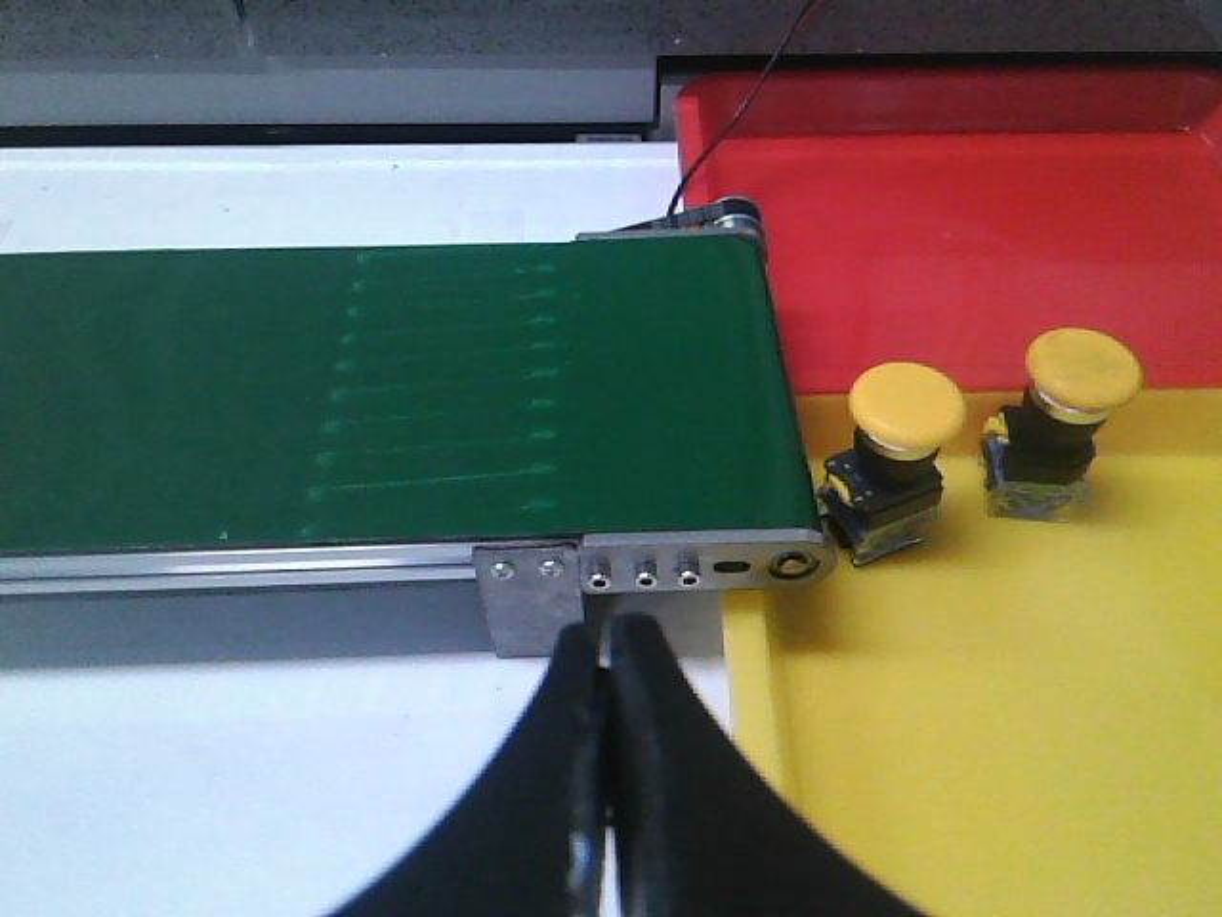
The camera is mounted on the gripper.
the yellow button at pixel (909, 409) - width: 4cm
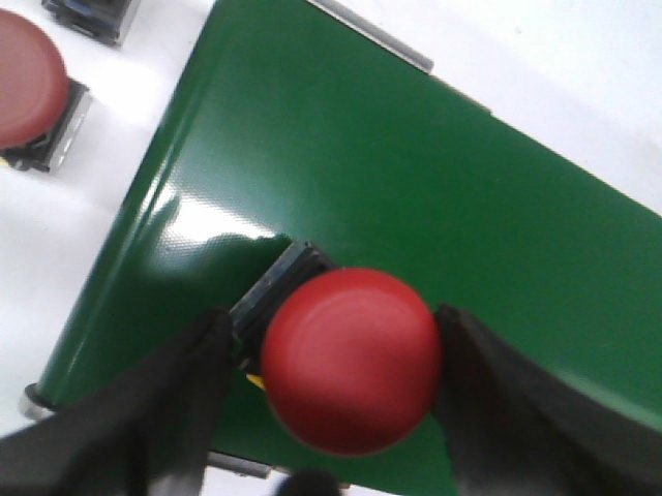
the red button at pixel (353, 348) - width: 4cm
